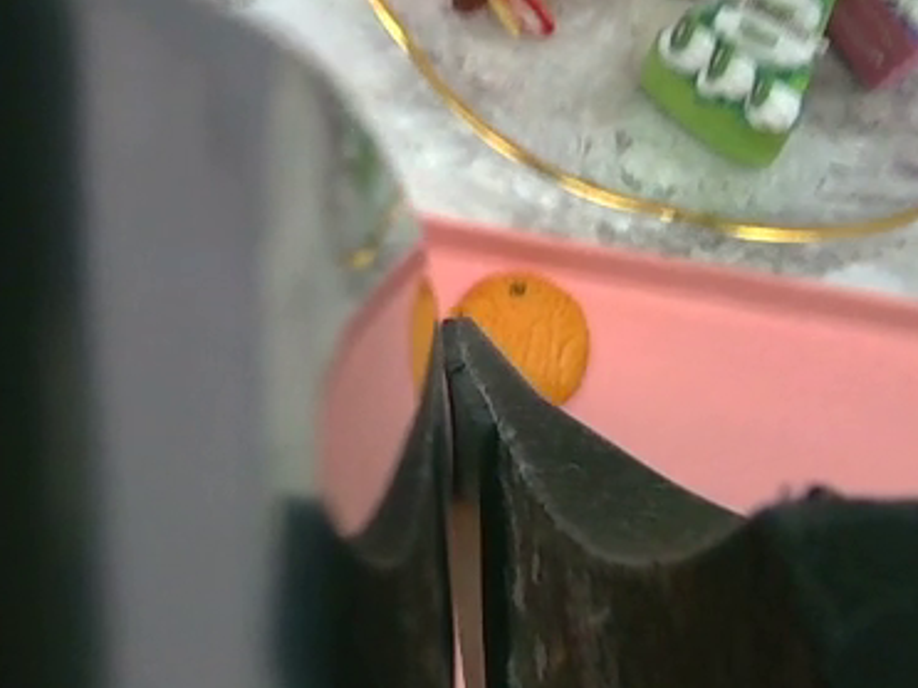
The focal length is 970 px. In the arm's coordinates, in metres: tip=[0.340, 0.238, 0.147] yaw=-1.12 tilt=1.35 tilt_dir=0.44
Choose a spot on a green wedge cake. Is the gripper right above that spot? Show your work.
Green wedge cake: pixel (731, 70)
Spot straight below the gripper: (337, 505)
Gap right in the picture ≈ 0.113 m
Gap up in the picture ≈ 0.112 m
Picture right, in the arm's axes = (cos(yaw), sin(yaw)) = (cos(-1.12), sin(-1.12)) = (0.436, -0.900)
Picture up, in the arm's axes = (-sin(yaw), cos(yaw)) = (0.900, 0.436)
Move = gap right × picture right + gap up × picture up = 0.113 × (0.436, -0.900) + 0.112 × (0.900, 0.436) = (0.150, -0.053) m
Goal = tip + move = (0.340, 0.238) + (0.150, -0.053) = (0.490, 0.185) m
Distance to move = √(0.150² + (-0.053)²) = 0.159 m
Lined up (within 0.02 m)? 0.159 ≥ 0.02, so no
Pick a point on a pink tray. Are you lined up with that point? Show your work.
Pink tray: pixel (758, 387)
Spot straight below the gripper: (337, 505)
Gap right in the picture ≈ 0.121 m
Gap up in the picture ≈ 0.032 m
Picture right, in the arm's axes = (cos(yaw), sin(yaw)) = (cos(-1.12), sin(-1.12)) = (0.436, -0.900)
Picture up, in the arm's axes = (-sin(yaw), cos(yaw)) = (0.900, 0.436)
Move = gap right × picture right + gap up × picture up = 0.121 × (0.436, -0.900) + 0.032 × (0.900, 0.436) = (0.082, -0.095) m
Goal = tip + move = (0.340, 0.238) + (0.082, -0.095) = (0.422, 0.143) m
Distance to move = √(0.082² + (-0.095)²) = 0.125 m
Lined up (within 0.02 m)? 0.125 ≥ 0.02, so no
